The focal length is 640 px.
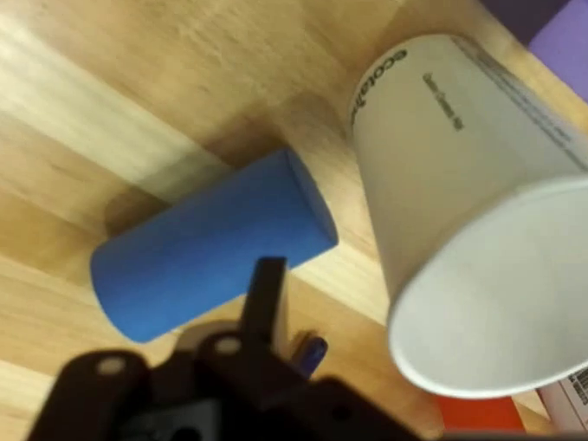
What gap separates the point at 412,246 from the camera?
136 millimetres

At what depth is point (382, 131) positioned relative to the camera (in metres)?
0.175

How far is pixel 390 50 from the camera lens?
0.199 m

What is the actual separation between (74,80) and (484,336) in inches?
5.59

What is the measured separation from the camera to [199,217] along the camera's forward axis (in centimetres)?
19.7

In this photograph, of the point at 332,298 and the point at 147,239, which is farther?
the point at 332,298

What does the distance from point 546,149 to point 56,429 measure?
0.105 metres

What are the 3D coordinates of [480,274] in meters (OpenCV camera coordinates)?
(0.055, 0.016, 0.185)

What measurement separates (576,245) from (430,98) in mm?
57

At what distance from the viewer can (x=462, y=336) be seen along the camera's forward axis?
0.176m

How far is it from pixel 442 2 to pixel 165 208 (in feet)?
0.385

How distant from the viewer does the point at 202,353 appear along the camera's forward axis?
114 mm

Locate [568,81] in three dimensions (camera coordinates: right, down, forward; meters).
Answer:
(0.077, -0.039, 0.173)

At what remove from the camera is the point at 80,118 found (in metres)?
0.203

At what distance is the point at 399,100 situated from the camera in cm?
17.4

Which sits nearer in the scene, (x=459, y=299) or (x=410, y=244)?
(x=410, y=244)

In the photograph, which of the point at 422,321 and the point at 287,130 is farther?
the point at 287,130
